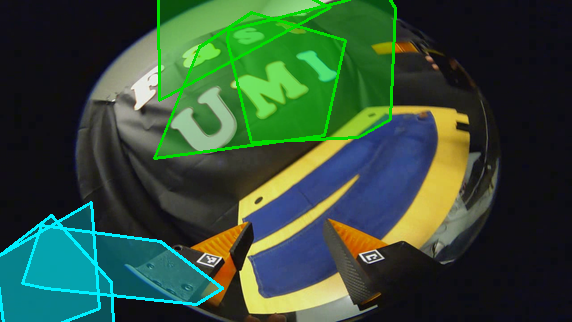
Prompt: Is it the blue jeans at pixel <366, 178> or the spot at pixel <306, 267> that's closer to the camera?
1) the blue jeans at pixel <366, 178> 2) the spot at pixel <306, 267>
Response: 2)

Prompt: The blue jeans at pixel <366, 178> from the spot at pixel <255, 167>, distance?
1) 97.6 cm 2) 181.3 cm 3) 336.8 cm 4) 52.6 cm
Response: 4)

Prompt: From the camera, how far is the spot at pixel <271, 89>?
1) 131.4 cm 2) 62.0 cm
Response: 2)

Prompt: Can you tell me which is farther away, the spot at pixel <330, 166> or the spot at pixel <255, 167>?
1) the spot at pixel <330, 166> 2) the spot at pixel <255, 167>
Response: 2)

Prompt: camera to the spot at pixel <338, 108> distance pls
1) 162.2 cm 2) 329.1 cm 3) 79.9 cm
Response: 3)

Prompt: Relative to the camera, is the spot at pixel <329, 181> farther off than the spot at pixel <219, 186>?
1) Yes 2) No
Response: 2)

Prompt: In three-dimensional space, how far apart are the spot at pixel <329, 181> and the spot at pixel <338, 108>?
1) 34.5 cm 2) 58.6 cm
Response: 2)

